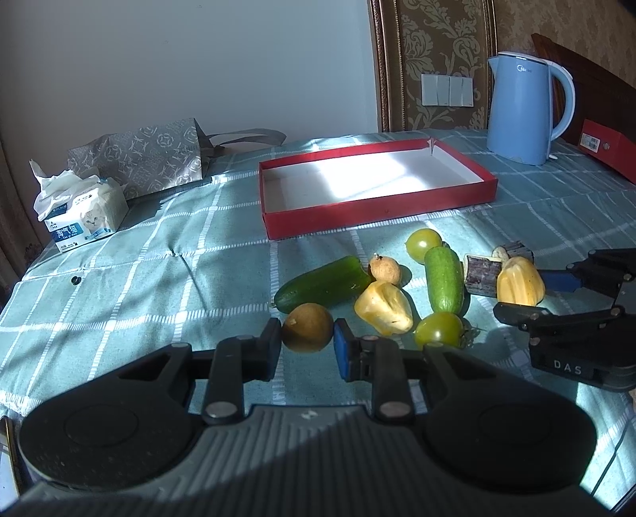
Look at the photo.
Seen from the camera, point (442,59) lies at a depth of 61.2 cm.
The real-world distance between point (349,30) and point (165,164) is approximately 58.4 cm.
The camera sees point (165,164) at a depth of 48.0 cm.
The distance between the lens and point (349,30) is 62.2 cm.
The depth of point (494,426) is 4.6 cm.
From the look of it, point (335,145) is 58.4 cm from the camera.
From the lens, point (539,239) is about 27.9 cm away.
The straight-line distance between point (539,239) and point (151,131) is 61.6 cm.
